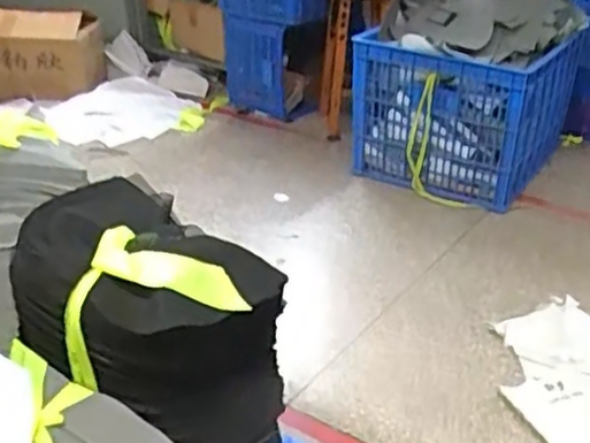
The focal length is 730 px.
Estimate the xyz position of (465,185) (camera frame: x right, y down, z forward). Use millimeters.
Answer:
(566, -120, 2385)

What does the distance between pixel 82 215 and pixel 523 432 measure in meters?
0.972

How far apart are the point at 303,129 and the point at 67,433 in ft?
6.310

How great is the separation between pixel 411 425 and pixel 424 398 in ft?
0.530

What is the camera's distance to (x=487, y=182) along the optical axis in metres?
2.379

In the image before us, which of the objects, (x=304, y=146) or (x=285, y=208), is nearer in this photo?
(x=285, y=208)

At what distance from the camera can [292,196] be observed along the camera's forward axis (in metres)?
2.512

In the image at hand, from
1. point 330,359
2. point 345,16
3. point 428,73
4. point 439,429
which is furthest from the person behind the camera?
point 345,16

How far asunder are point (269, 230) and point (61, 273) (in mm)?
1158

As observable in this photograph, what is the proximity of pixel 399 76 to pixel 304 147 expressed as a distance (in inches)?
20.93

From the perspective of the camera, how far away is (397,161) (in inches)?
97.05

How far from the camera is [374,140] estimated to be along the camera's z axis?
2510 millimetres

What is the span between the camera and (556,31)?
8.668ft

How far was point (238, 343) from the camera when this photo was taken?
1.034 m

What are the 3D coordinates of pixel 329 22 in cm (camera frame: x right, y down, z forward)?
(13.3, -74.7, 277.2)

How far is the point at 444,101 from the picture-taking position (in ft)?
7.849

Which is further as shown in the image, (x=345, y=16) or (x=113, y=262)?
(x=345, y=16)

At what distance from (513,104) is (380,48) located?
0.452 m

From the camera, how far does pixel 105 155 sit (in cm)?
263.4

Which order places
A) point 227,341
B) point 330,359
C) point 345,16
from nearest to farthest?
point 227,341 → point 330,359 → point 345,16

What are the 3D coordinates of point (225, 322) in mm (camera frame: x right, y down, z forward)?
(-95, 142, 1037)

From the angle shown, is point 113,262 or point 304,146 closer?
point 113,262

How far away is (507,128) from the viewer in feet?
7.453
